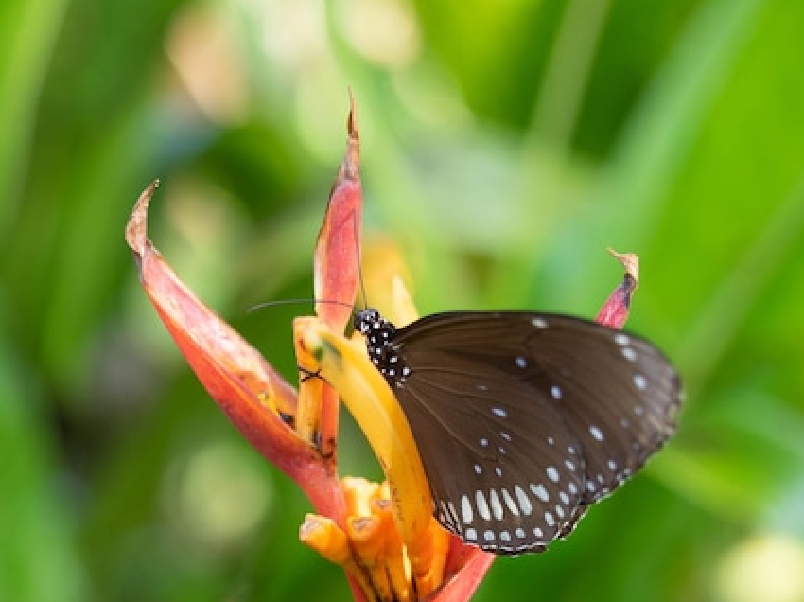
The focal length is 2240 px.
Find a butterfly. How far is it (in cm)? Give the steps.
Location: (524, 415)
Edges: (369, 358), (664, 442)
Size in the image = sqrt((664 - 369)^2 + (442 - 358)^2) = 307 px
Actual size ≈ 4.8 cm
Depth = focal length * actual size / size in the image = 2240 * 4.8 / 307 = 35.0 cm
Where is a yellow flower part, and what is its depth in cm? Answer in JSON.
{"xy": [375, 510], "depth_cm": 33.4}
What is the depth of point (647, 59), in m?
0.71
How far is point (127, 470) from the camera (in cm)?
67.6
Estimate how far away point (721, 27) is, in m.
0.55
